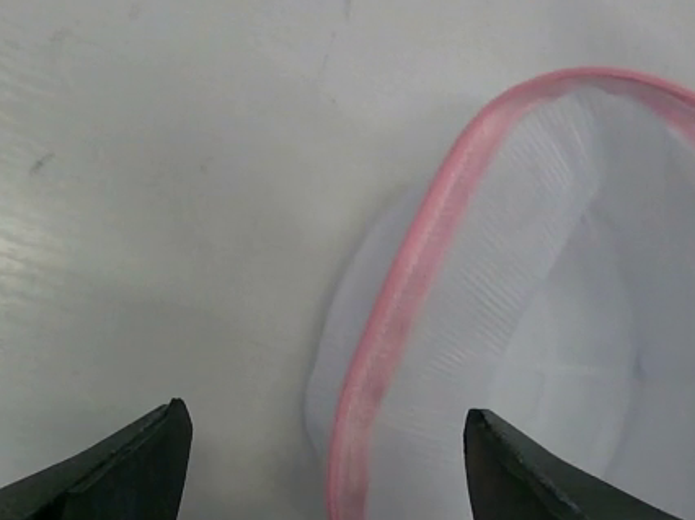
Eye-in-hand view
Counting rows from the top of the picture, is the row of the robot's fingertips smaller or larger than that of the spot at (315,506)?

Smaller.

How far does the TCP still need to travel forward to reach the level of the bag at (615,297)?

Roughly 101 millimeters.

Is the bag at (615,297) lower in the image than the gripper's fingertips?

No.

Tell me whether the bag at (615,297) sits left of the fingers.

no

